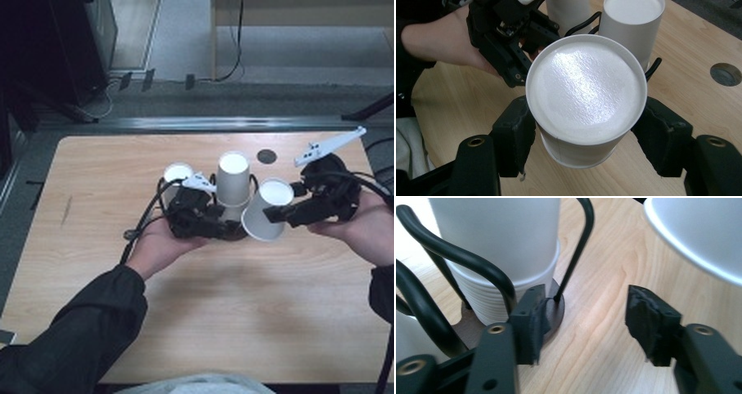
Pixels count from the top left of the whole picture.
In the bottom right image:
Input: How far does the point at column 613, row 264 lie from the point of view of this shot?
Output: 269 millimeters
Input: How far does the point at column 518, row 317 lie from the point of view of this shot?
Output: 69 millimeters
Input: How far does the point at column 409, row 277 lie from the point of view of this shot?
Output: 63 millimeters
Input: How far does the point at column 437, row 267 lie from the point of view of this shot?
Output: 117 millimeters
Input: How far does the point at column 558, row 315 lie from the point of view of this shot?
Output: 196 millimeters
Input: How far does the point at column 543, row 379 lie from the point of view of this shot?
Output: 170 millimeters
